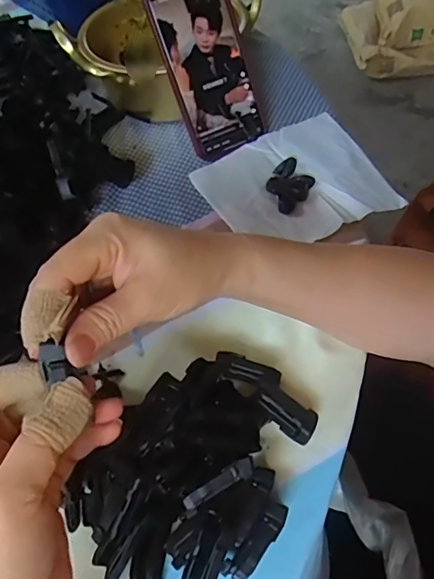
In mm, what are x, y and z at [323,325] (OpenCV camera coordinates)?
(72, 24, 335)

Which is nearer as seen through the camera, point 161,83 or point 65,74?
point 161,83

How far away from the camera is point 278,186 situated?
0.432 meters

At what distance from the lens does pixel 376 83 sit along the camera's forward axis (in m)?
1.819

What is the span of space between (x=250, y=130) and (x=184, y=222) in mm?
122

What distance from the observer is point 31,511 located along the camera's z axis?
0.660 ft

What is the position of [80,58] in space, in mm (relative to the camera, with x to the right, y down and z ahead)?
(-132, -225, 479)

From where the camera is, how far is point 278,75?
541 mm

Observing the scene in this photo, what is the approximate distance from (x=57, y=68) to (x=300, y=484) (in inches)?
20.47

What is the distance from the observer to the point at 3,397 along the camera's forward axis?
0.237 m

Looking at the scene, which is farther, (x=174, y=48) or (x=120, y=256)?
(x=174, y=48)

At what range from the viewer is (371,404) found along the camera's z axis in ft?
1.958

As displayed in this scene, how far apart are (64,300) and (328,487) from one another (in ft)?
0.671

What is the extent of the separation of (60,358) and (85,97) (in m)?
0.411

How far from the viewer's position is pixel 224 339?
0.364 m

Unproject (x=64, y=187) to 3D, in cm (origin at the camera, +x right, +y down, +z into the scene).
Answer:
(-12.3, -8.2, 40.2)

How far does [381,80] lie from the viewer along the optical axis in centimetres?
183.8

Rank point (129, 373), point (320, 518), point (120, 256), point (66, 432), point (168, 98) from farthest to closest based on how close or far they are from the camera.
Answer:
point (168, 98)
point (129, 373)
point (320, 518)
point (120, 256)
point (66, 432)

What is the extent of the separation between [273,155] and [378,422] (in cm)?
34.3

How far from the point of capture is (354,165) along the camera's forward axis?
47.2 cm

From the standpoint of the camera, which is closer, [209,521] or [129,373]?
[209,521]

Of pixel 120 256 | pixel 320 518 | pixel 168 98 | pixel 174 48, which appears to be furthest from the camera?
pixel 168 98

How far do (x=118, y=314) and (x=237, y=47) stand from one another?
332 mm
